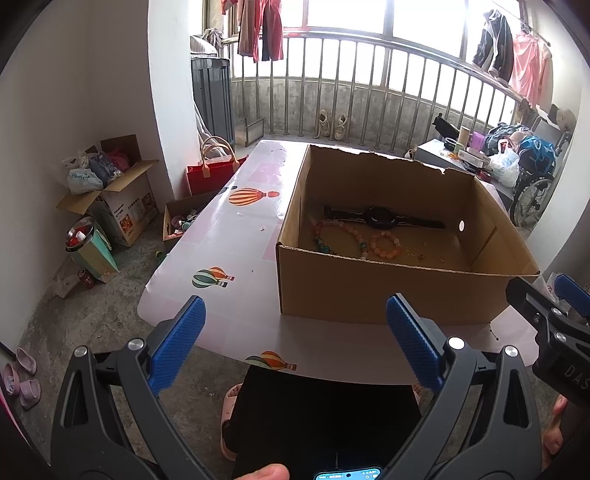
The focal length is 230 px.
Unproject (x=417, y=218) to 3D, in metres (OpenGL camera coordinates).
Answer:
(0.221, 0.032, -0.373)

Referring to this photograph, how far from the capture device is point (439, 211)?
0.36 metres

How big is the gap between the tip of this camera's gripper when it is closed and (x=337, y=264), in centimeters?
5.2

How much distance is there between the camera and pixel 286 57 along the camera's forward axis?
1567 millimetres

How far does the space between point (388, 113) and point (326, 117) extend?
59.1 centimetres

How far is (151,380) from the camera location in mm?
51

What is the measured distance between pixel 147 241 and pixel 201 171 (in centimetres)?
44.6

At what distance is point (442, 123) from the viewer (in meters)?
1.19

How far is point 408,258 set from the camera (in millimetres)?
310

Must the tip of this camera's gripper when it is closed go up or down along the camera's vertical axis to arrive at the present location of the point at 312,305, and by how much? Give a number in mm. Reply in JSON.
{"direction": "down", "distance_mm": 36}

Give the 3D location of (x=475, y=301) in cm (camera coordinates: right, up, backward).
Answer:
(19.3, -7.1, -17.9)

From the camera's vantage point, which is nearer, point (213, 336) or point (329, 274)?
point (329, 274)

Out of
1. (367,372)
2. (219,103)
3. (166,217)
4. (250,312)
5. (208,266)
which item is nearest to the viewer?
(367,372)

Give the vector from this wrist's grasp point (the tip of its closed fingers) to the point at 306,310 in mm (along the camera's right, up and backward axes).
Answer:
(10, -44, -99)

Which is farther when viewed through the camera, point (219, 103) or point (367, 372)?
point (219, 103)

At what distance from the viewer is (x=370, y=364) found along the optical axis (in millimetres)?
202

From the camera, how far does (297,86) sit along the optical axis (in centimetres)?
176.1

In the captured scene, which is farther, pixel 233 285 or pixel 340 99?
pixel 340 99

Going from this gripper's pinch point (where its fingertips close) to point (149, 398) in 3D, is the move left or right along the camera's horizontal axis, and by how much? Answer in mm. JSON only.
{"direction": "left", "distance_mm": 40}

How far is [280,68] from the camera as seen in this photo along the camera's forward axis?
1.65 meters

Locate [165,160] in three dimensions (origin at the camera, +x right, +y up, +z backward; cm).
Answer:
(-61.1, 34.9, -87.9)

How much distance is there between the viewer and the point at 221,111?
51.00 inches

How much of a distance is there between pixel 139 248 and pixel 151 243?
0.07 metres

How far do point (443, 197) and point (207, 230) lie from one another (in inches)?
16.10

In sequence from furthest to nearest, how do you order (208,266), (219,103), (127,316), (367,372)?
1. (219,103)
2. (127,316)
3. (208,266)
4. (367,372)

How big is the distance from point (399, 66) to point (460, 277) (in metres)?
2.06

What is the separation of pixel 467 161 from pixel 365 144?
1.26m
